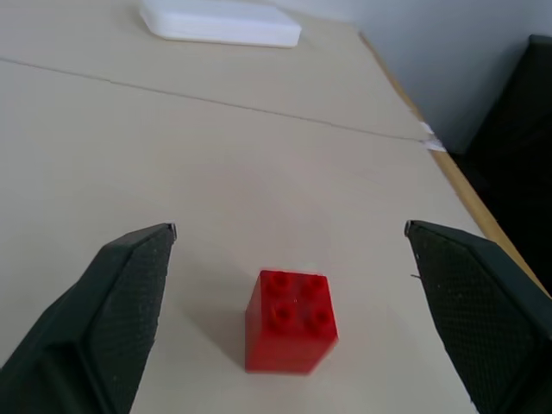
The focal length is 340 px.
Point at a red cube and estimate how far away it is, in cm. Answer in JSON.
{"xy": [290, 319], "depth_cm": 12.5}
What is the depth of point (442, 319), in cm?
8.3
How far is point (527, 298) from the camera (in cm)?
6.1
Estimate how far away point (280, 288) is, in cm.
13.2
